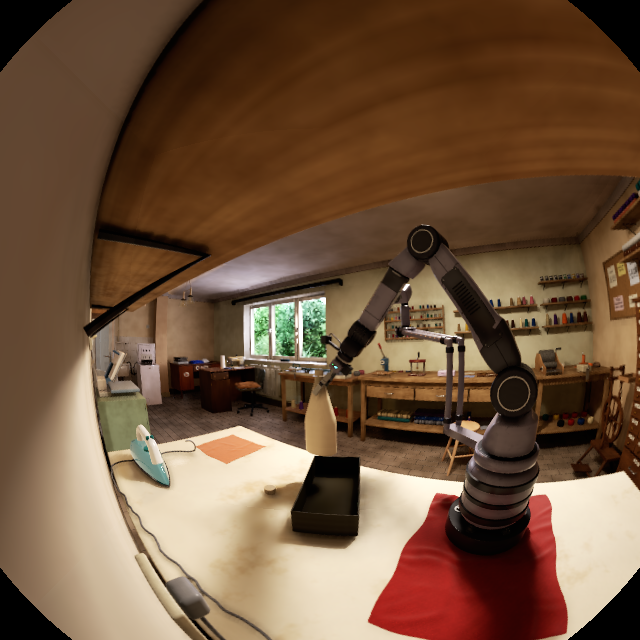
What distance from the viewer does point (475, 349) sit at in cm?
257.6

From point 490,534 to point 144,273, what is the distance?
0.772 m

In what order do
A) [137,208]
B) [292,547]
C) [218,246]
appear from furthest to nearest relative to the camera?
1. [292,547]
2. [218,246]
3. [137,208]

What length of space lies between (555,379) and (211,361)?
648.0 centimetres

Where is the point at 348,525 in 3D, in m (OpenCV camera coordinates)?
(0.062, 0.446, 0.395)

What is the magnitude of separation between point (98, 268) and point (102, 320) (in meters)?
0.177

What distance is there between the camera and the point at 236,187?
0.136m

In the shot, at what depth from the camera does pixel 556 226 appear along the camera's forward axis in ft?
5.424

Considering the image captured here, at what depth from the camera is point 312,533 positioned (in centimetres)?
40.4

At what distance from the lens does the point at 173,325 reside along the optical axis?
517.3 centimetres

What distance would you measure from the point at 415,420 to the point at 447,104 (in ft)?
9.935

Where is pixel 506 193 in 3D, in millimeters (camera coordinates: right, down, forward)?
(1533, -1040, 1399)

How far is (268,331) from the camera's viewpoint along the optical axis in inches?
195.35

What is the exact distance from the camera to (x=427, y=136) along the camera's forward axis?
0.090 metres

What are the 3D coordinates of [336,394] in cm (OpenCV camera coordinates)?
(26.2, 118.4, 374.9)

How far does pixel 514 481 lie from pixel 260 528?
1.792 ft

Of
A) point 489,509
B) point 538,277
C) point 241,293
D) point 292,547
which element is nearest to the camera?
point 489,509

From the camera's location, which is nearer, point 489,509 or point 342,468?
point 489,509

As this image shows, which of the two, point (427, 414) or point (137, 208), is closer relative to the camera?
point (137, 208)

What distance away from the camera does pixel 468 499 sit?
32.7 centimetres

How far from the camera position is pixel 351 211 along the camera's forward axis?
0.177 metres

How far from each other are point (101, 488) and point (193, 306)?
6.372 metres
